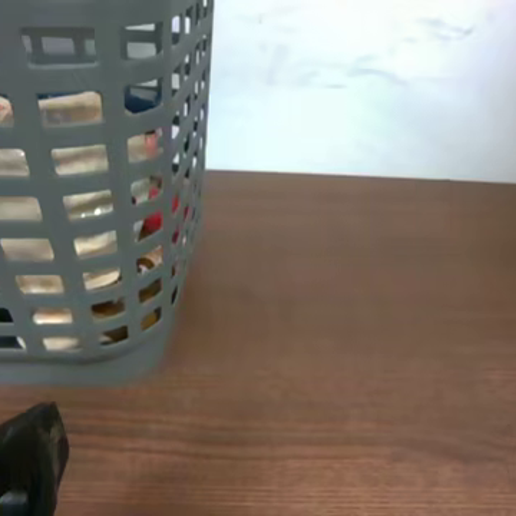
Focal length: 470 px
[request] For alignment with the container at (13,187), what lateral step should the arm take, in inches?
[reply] left 4.7 inches
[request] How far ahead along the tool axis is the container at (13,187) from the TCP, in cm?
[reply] 11.7 centimetres
